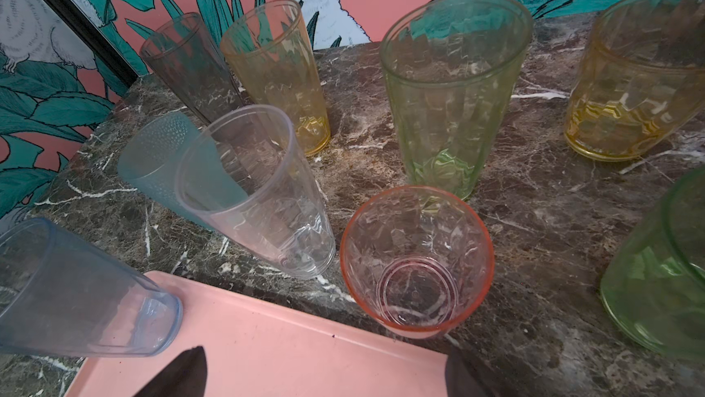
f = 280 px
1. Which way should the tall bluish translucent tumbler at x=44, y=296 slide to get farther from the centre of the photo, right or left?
left
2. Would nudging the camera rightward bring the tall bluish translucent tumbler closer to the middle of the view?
no
